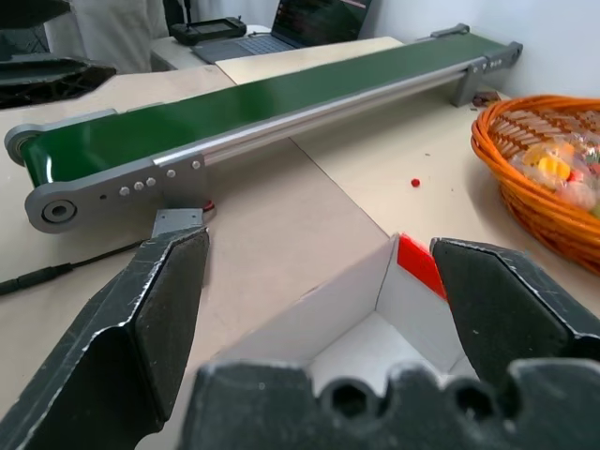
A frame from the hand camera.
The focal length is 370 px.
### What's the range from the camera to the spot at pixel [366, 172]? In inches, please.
Approximately 16.8 in.

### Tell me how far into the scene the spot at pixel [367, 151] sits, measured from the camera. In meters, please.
Approximately 0.458 m.

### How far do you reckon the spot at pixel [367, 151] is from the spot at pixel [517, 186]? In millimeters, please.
Approximately 183 mm.

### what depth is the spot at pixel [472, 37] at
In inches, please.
Approximately 23.7 in.

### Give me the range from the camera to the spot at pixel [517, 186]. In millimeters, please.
Approximately 316 mm.

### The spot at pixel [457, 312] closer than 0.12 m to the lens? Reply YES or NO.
YES.

